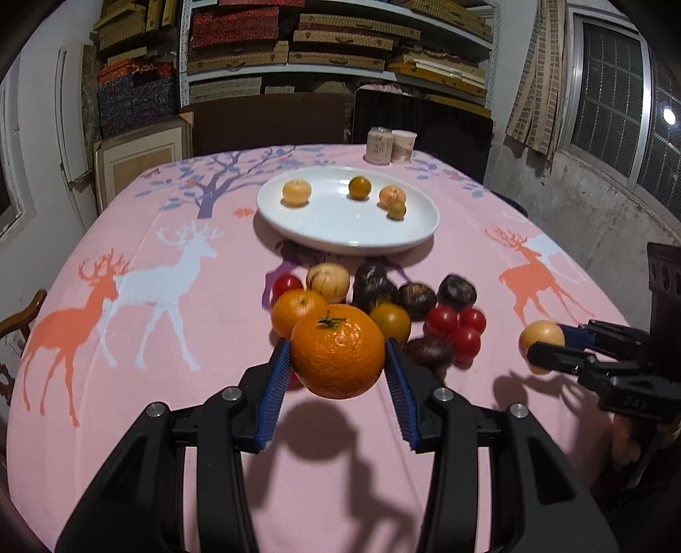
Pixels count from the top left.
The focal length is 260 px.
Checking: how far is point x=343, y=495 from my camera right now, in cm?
Estimated at 12.3 cm.

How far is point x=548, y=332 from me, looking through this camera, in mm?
That's 140 mm.

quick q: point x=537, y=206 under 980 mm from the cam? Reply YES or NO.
NO.

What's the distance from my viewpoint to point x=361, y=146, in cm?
Its depth is about 72.1 cm.

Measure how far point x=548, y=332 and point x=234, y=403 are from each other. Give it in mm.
The distance is about 197 mm.

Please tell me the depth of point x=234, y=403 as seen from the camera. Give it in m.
Roughly 0.072 m.

